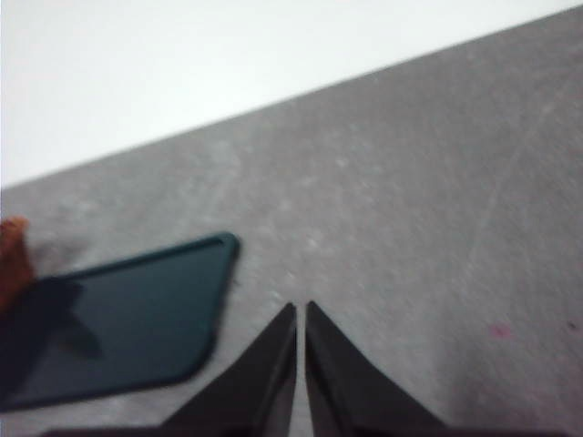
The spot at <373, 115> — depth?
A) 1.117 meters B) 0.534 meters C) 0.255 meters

B

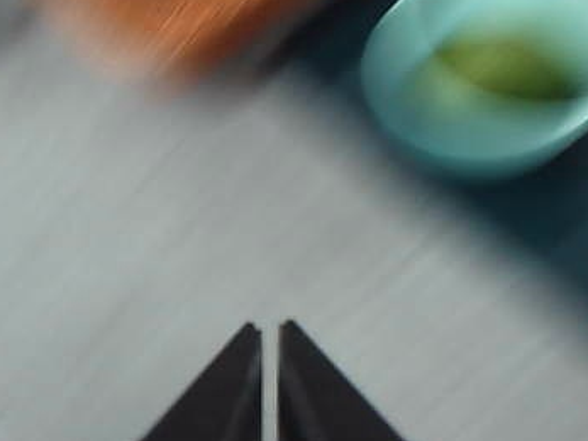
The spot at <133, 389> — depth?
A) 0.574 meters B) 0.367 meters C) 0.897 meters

B

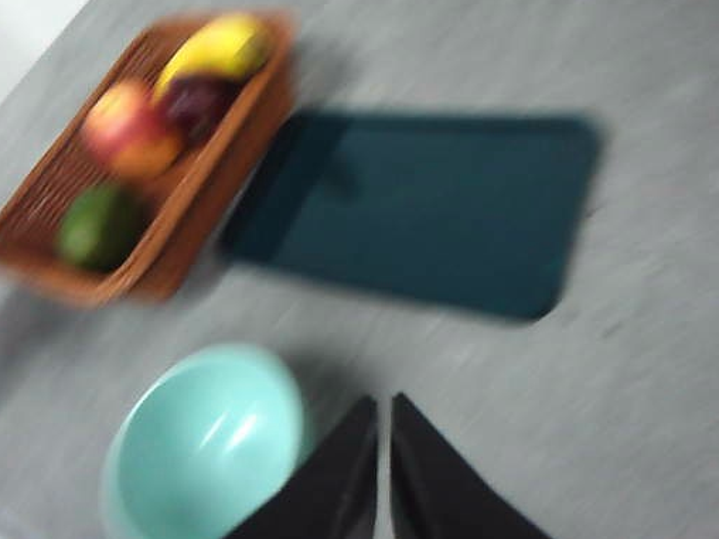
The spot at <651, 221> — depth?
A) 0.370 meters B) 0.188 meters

A

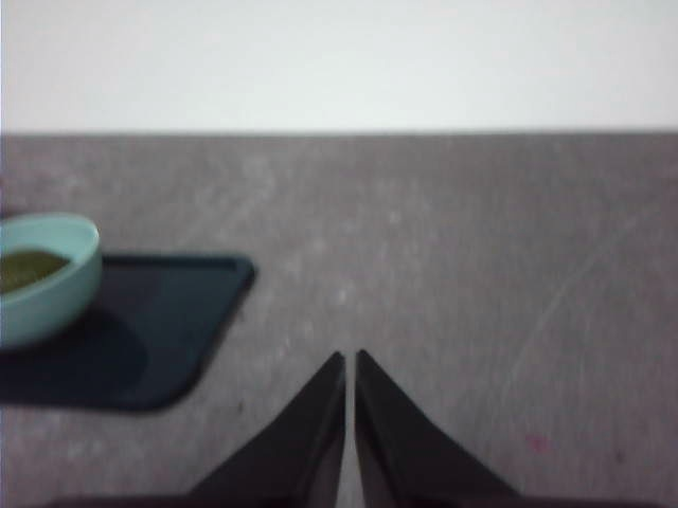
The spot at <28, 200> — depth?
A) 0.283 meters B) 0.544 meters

B

